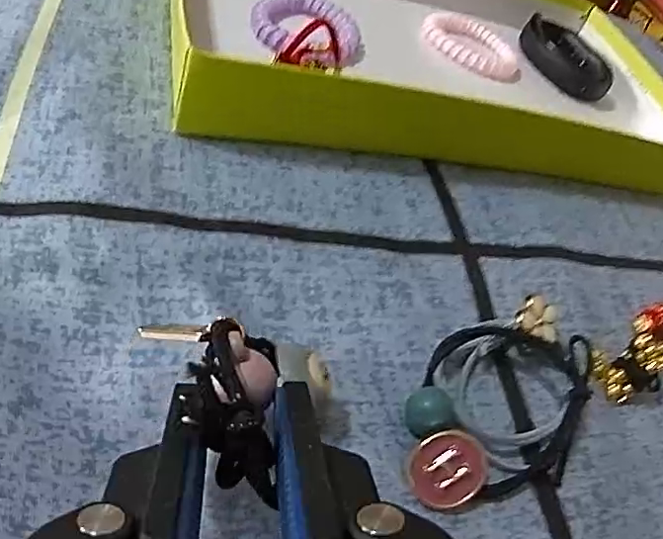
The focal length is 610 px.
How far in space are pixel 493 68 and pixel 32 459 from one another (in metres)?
0.266

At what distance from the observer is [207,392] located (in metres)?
0.112

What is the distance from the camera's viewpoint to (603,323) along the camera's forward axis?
20.6cm

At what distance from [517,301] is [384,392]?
0.212 feet

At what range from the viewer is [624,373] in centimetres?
18.7

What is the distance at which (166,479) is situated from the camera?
83 millimetres

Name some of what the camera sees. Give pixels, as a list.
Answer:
- black charm tie [232,405]

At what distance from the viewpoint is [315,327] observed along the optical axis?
16.6cm

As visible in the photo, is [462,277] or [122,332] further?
[462,277]

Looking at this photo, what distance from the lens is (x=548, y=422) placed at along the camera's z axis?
0.556 ft

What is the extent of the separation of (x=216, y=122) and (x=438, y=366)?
106mm

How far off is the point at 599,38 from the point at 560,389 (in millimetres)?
276

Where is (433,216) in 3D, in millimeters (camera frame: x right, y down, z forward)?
(36, -18, 211)

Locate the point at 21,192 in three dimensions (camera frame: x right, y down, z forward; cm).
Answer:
(-9.0, -2.2, 16.0)

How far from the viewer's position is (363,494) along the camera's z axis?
8.8cm

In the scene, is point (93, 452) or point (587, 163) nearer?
point (93, 452)

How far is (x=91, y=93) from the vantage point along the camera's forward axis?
196 mm

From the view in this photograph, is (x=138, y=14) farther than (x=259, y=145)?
Yes
